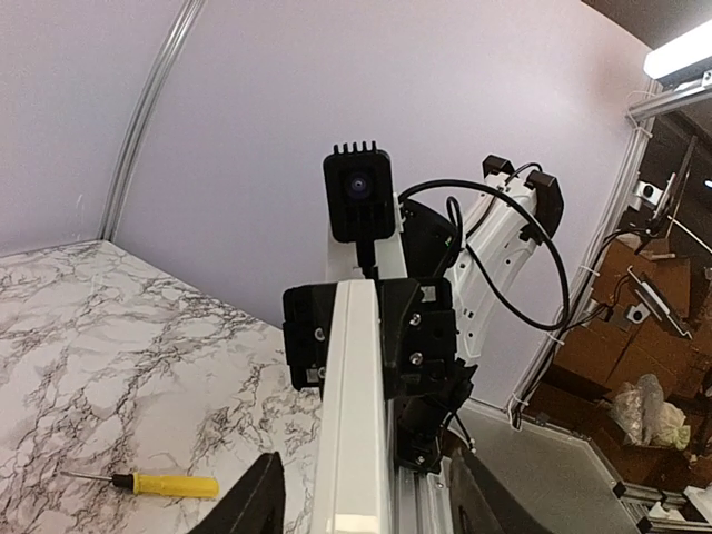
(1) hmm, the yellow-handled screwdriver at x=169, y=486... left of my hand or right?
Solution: left
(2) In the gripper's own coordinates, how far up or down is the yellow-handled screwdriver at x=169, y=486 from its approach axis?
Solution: 19.2 cm down
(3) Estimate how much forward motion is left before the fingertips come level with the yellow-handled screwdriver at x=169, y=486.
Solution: 10.3 cm
